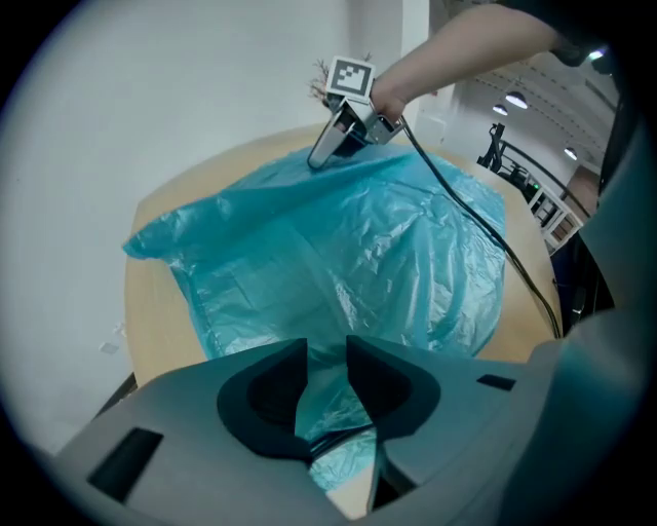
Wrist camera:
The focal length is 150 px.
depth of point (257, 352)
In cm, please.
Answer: around 7.3 cm
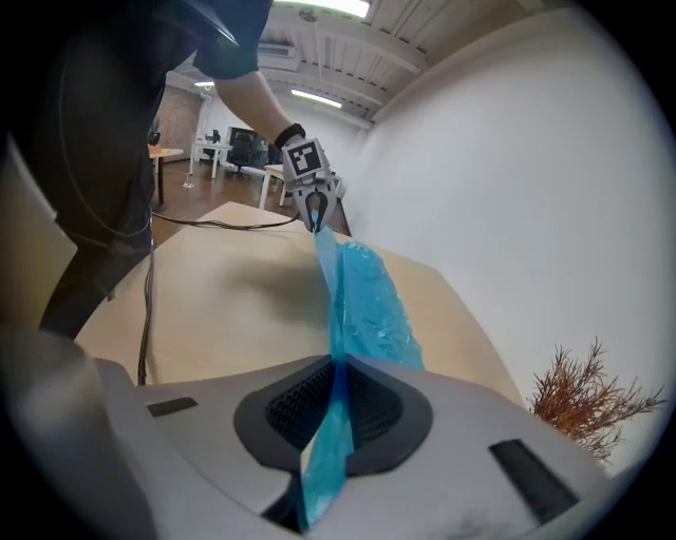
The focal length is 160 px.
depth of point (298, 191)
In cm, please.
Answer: around 31.7 cm
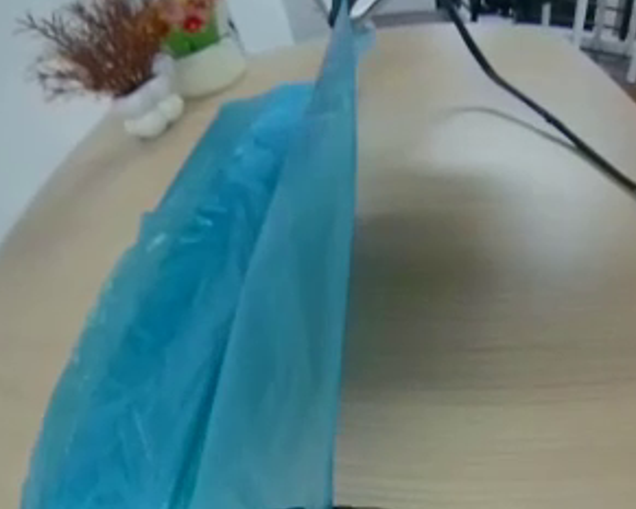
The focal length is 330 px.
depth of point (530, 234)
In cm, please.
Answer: around 23.0 cm
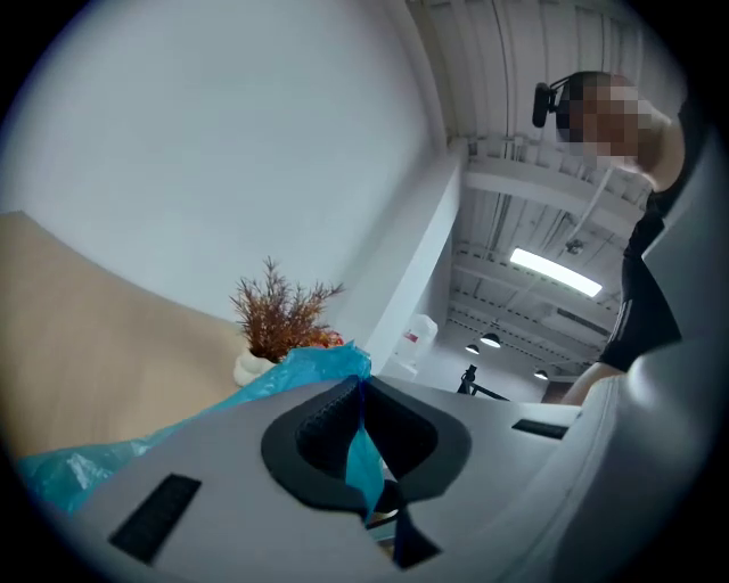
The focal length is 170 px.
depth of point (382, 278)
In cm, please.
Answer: around 102.8 cm
